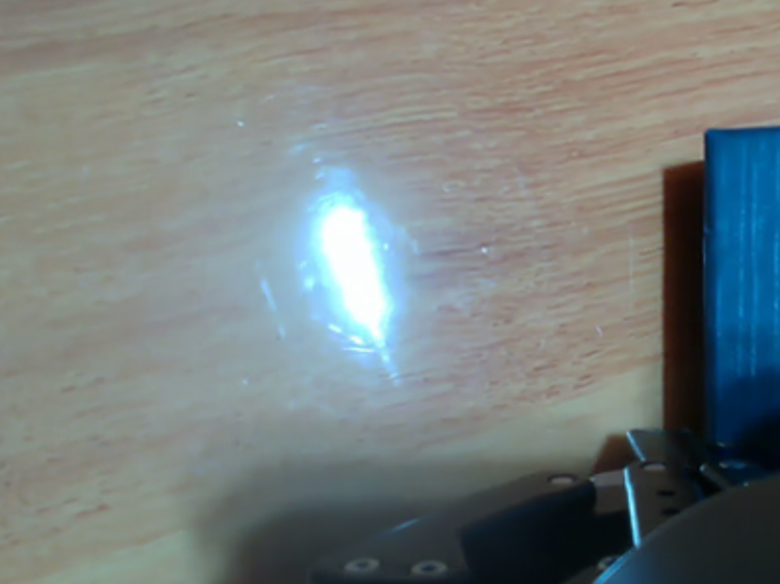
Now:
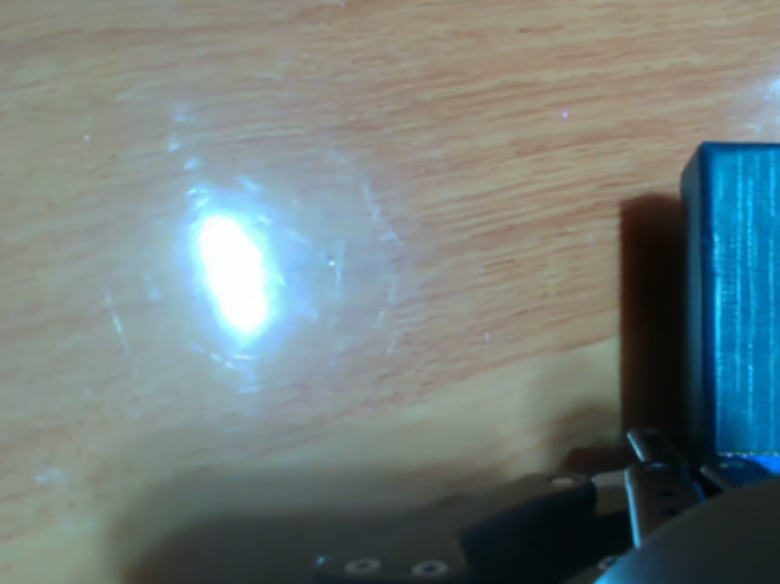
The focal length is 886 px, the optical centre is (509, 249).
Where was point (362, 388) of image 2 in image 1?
[517, 381]
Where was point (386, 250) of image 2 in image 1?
[538, 237]
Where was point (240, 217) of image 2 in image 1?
[391, 203]
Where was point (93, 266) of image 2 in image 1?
[248, 254]
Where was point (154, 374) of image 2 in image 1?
[309, 365]
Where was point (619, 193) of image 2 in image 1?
out of view
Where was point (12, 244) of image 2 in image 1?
[170, 232]
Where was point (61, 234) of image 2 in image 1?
[217, 222]
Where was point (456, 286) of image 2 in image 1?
[612, 274]
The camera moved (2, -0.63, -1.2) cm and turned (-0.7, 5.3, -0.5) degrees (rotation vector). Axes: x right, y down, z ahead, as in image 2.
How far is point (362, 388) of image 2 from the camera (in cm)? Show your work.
Match in image 1: (517, 381)
Lens distortion: small
Corrected for the turn = (517, 381) rotated by (0.7, -5.3, 0.5) degrees = (434, 370)
Disparity in x = 434 - 362 = 72 px
Pixels from centre = 434 - 509 = -75 px
Depth = (focal length × move right - pixels from centre × move ahead) / disparity = (886 × 2 - (-75) × (-1.2)) / 72 = (1772 - 90) / 72 = 1682 / 72 = 23.4 cm
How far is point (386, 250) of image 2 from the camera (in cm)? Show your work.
Match in image 1: (538, 237)
Lens distortion: small
Corrected for the turn = (538, 237) rotated by (0.7, -5.3, 0.5) degrees = (456, 226)
Disparity in x = 456 - 386 = 70 px
Pixels from centre = 456 - 509 = -53 px
Depth = (focal length × move right - pixels from centre × move ahead) / disparity = (886 × 2 - (-53) × (-1.2)) / 70 = (1772 - 63.6) / 70 = 1708.4 / 70 = 24.4 cm
